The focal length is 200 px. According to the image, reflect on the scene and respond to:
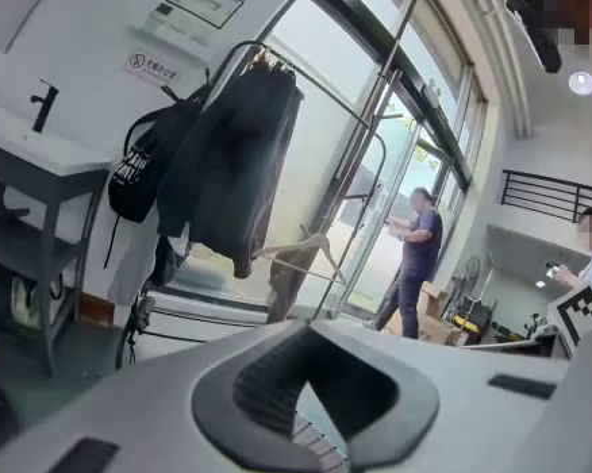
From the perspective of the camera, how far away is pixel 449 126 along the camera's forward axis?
1928 mm

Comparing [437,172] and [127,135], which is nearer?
[127,135]

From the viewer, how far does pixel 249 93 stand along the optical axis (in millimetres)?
530

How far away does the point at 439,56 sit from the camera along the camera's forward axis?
5.936ft

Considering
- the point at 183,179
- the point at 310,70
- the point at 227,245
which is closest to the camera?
the point at 183,179

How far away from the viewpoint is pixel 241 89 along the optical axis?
52.5 cm

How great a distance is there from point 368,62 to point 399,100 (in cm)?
49.8

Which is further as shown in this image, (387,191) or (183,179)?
(387,191)

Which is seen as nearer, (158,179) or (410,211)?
(158,179)

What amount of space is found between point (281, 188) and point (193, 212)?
90.1 cm

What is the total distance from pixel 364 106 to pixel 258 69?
45.87 inches

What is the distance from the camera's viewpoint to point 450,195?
8.519 feet

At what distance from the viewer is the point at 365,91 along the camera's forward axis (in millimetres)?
1394

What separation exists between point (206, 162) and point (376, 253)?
6.264 feet

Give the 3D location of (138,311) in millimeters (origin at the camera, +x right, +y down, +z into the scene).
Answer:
(-695, 343, 763)

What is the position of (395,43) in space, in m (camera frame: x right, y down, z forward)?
(0.884, -1.713, 1.252)

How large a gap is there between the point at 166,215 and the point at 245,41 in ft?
2.680

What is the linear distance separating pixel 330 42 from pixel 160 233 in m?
1.718

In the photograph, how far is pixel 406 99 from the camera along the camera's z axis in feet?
5.246

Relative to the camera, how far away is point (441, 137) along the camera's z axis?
6.412 feet

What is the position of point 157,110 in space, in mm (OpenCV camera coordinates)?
(-573, -504, 654)

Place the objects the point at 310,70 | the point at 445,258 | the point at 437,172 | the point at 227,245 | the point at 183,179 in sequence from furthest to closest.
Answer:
the point at 445,258, the point at 437,172, the point at 310,70, the point at 227,245, the point at 183,179

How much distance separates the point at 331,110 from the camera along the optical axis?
4.422ft
